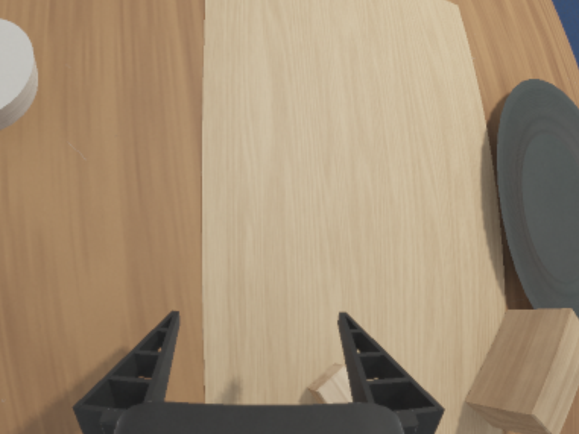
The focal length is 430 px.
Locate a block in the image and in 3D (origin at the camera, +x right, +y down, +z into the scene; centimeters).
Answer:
[332, 386], at (2.4, 9.0, 21.8)

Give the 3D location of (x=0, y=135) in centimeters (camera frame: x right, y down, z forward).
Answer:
(-14.1, -3.9, 17.6)

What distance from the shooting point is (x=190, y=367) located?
20.1 centimetres

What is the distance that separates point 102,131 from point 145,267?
0.072 metres

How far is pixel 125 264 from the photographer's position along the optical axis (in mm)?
195

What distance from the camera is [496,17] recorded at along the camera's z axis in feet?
1.212

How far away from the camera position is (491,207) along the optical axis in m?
0.310

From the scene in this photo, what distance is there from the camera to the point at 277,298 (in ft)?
0.739

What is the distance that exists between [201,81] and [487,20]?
0.299m

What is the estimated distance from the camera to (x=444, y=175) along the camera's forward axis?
29.2 cm

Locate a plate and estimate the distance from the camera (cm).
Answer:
(556, 202), 35.0 cm

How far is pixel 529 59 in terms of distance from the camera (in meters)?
0.382

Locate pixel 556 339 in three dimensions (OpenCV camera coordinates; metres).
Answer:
(0.178, 0.081, 0.242)

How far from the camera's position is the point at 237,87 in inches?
9.24

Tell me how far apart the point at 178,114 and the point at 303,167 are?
7.5cm
